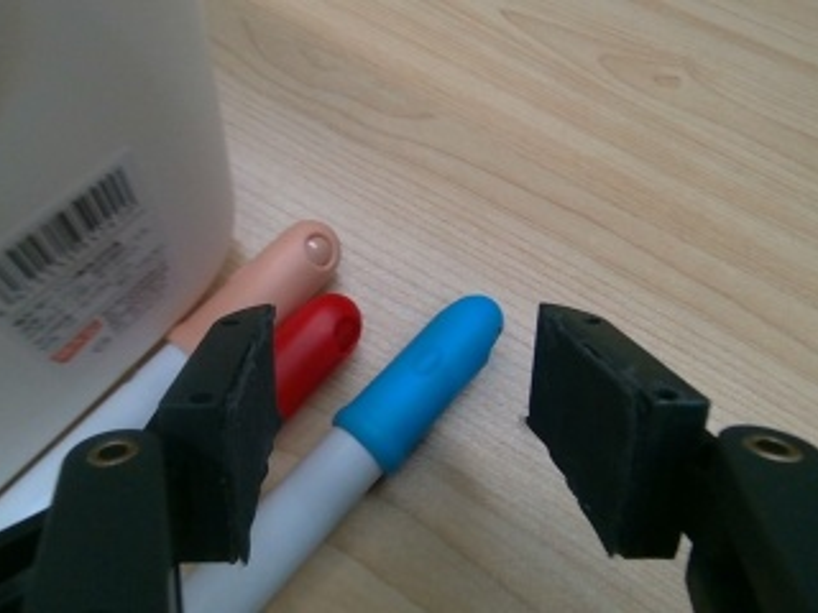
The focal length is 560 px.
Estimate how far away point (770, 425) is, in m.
0.133
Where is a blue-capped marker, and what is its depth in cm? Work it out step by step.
Location: (387, 422)
Edge pixels: (323, 440), (370, 483)
Span in the image = sqrt((370 - 323)^2 + (483 - 440)^2) = 64 px
True span: about 1.3 cm
Distance = focal length * true span / span in the image = 560 * 1.3 / 64 = 11.4 cm
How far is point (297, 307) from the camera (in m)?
0.129
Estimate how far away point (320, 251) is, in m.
0.133
